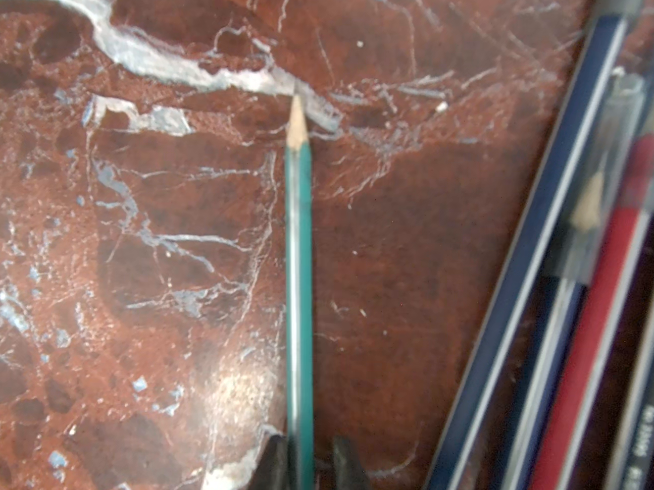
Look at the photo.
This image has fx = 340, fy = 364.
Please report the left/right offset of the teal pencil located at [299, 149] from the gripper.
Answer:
0.3 cm to the left or so.
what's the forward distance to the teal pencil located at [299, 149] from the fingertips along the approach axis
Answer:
I'd say 3.5 cm.
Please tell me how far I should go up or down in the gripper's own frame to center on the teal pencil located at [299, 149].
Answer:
It's 7.0 cm up.
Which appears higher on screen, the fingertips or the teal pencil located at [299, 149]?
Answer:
In the photo, the teal pencil located at [299, 149] appears higher than the fingertips.
